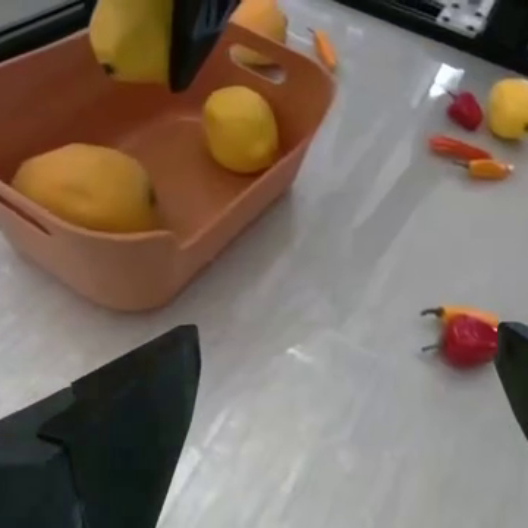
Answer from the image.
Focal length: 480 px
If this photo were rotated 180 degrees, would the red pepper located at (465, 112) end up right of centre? no
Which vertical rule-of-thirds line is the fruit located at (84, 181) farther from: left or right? right
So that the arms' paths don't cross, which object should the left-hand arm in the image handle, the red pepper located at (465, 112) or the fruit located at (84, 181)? the fruit
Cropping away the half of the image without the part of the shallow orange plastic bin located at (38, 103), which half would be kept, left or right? left
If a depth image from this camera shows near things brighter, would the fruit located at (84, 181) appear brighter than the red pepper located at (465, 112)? yes
